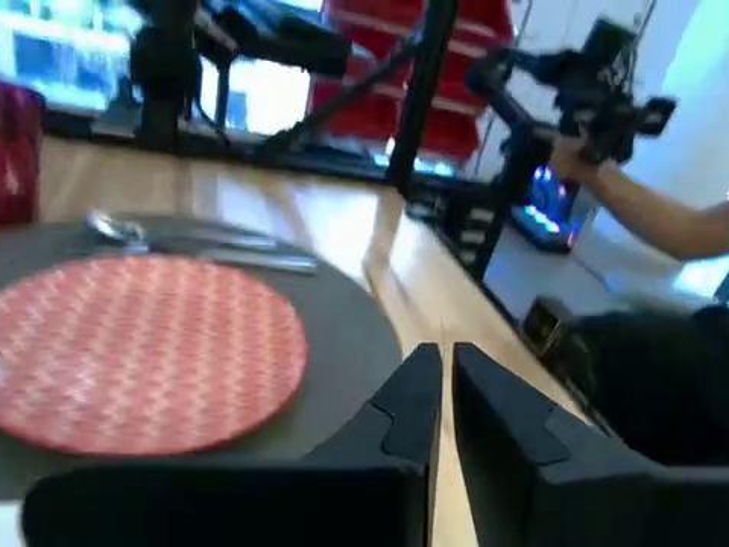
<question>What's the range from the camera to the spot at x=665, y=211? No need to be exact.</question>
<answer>63cm</answer>
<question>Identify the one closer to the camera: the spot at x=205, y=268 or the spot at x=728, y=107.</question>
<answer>the spot at x=205, y=268</answer>
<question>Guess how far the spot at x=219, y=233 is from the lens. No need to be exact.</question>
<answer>56cm</answer>
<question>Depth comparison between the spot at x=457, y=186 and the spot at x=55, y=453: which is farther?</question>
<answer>the spot at x=457, y=186</answer>
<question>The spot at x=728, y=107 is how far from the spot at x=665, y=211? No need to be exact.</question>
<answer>261cm</answer>
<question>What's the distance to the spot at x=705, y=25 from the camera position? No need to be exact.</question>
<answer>250cm</answer>
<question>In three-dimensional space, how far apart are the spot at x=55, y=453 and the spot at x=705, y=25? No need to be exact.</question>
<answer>331cm</answer>
